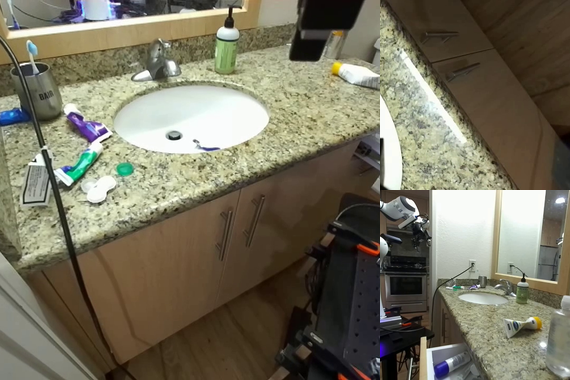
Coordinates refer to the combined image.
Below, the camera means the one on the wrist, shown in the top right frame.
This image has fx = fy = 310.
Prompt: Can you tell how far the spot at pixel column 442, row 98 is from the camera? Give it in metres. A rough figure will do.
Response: 0.49 metres.

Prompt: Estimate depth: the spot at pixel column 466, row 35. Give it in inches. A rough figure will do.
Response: 37 inches.

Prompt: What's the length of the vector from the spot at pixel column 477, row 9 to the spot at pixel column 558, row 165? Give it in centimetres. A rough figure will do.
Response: 127 centimetres.

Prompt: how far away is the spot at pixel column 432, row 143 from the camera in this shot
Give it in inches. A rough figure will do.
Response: 20 inches.

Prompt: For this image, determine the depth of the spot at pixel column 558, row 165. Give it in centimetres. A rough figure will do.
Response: 17 centimetres.

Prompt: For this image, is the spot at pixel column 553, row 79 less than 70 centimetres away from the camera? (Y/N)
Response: N.

